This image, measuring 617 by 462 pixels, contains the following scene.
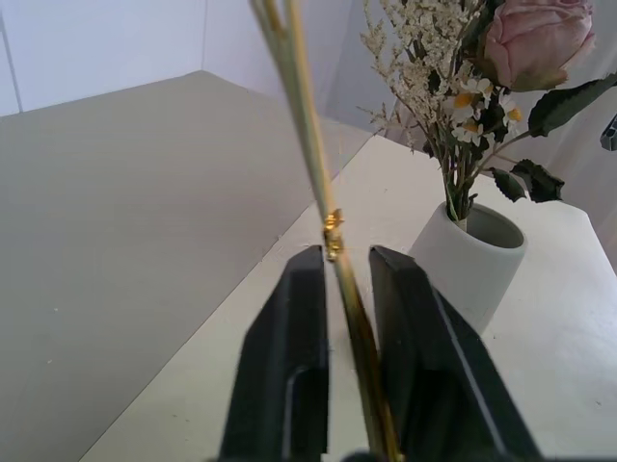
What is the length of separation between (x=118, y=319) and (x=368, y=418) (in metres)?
0.253

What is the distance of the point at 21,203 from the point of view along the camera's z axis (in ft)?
1.156

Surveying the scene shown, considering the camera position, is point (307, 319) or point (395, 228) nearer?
point (307, 319)

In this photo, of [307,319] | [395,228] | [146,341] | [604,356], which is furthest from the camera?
[395,228]

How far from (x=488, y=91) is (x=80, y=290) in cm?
30.6

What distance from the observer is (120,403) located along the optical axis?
23.1cm

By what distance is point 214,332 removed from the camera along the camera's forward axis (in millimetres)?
289

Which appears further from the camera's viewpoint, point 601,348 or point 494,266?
point 601,348

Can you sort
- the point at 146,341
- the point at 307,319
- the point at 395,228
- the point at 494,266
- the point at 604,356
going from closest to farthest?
the point at 307,319 → the point at 494,266 → the point at 146,341 → the point at 604,356 → the point at 395,228

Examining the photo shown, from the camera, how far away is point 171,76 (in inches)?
28.05

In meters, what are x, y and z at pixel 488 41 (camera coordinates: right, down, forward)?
(0.076, -0.082, 0.159)

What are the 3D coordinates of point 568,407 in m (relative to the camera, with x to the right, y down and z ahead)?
(0.209, 0.141, 0.301)

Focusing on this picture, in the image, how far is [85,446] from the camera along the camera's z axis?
0.209 meters

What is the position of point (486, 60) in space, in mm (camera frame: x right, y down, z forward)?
(77, -76, 162)

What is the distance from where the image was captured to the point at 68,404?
0.732 ft

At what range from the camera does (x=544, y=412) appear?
0.293 m

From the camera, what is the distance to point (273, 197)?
0.459 meters

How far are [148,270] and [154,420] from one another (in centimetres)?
13.2

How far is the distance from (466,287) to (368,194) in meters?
0.309

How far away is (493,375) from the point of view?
0.063 meters

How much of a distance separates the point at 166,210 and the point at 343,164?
0.289 metres

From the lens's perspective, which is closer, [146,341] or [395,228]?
[146,341]

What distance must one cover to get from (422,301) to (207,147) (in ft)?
1.648
